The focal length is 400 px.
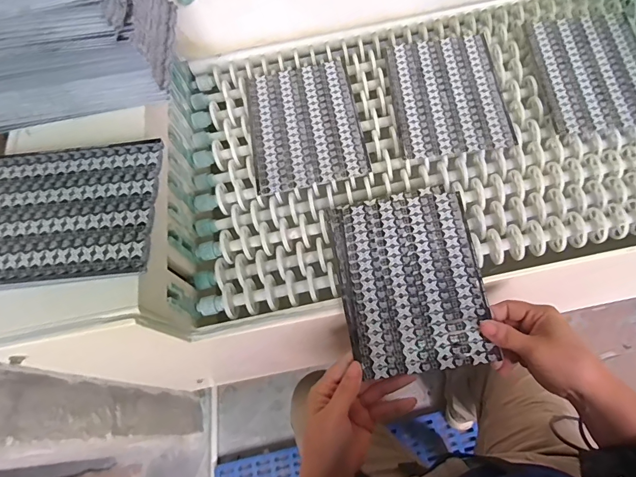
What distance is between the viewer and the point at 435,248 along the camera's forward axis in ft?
1.434

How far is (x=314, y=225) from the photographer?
1.641ft

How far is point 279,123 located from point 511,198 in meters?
0.315

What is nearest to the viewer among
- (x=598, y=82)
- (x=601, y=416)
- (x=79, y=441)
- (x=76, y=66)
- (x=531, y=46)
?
(x=601, y=416)

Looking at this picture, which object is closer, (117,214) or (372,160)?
(117,214)

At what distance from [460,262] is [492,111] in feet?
0.718

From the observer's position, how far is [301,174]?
51.3 cm

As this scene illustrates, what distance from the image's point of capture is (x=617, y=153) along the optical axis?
0.453 m

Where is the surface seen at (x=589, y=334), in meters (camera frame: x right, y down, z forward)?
(0.902, 0.319, 1.228)

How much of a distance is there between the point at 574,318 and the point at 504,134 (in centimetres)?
106.7

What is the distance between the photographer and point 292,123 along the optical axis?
1.805 ft

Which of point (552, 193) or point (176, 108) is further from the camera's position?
point (176, 108)

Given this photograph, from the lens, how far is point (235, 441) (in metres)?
1.296

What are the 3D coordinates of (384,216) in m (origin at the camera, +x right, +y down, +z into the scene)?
(0.079, -0.026, 0.465)

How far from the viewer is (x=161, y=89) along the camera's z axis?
46.8 cm

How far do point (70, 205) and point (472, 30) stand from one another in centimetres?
56.5

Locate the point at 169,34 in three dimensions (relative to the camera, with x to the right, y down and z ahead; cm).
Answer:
(-17.1, -24.1, 51.1)

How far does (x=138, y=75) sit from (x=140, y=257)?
0.199 m

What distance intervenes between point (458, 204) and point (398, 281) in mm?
116

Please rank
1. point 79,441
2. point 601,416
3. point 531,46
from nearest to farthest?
point 601,416, point 531,46, point 79,441

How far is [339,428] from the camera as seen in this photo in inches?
14.91

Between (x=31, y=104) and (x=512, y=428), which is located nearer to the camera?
(x=31, y=104)

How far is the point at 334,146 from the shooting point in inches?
20.58
